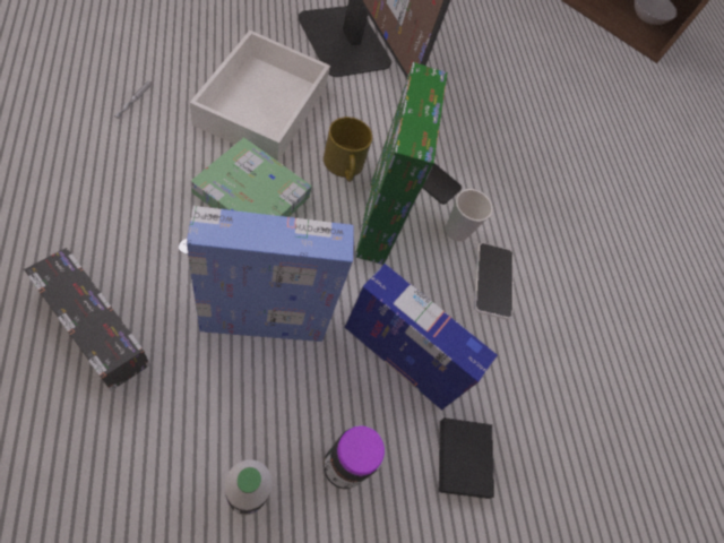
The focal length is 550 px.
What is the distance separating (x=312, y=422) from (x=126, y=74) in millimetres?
809

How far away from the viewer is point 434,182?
1149 millimetres

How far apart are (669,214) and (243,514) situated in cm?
110.3

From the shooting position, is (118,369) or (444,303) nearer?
(118,369)

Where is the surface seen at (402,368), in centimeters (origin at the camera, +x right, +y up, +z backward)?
(6.7, -16.2, -91.7)

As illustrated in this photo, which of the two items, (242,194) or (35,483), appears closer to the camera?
(35,483)

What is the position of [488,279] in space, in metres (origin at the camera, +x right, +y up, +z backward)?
(0.244, -0.016, -1.060)

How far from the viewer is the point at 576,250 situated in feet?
3.772

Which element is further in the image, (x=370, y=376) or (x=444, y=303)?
(x=444, y=303)

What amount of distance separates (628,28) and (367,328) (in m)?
1.263

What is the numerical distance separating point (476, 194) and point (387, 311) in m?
0.363

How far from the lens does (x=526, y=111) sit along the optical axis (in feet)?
4.342

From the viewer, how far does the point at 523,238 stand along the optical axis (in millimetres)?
1137

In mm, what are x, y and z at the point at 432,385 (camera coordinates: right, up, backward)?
(114, -184, -885)

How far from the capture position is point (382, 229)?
93.7 centimetres

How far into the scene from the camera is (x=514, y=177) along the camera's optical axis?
1.213 m

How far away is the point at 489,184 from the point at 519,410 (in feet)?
1.603

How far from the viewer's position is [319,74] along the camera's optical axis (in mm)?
1192

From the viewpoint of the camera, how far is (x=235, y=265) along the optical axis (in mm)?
705

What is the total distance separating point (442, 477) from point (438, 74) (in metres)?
0.634

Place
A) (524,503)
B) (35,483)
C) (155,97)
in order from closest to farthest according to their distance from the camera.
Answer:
(35,483), (524,503), (155,97)

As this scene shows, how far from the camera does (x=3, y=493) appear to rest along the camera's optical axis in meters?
0.746

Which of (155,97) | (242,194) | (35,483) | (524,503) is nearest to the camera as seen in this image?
(35,483)
